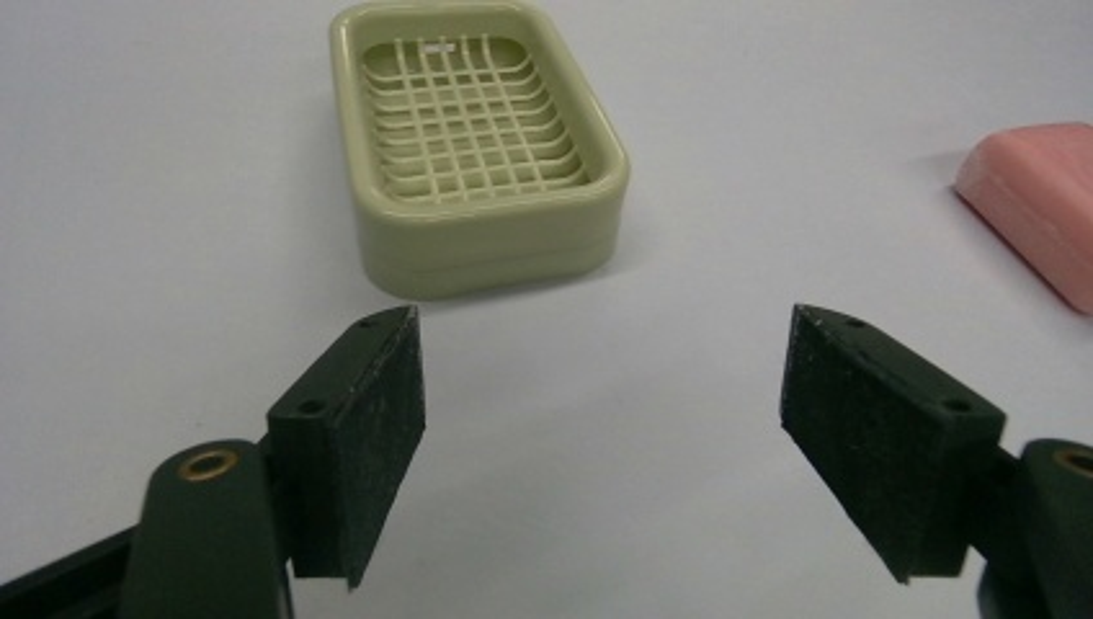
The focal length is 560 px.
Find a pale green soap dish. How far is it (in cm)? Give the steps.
Position in the image: (488, 156)
Opposite edges: (349, 159), (603, 117)
Span in the image = √((603 − 349)² + (159 − 117)²) = 257 px
True span ≈ 8.3 cm
Distance = focal length × true span ÷ span in the image = 560 × 8.3 ÷ 257 = 18.1 cm
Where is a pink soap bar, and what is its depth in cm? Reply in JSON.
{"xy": [1027, 171], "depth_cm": 20.6}
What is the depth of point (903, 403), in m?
0.07
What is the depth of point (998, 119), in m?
0.27
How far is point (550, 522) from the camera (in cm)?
14.0
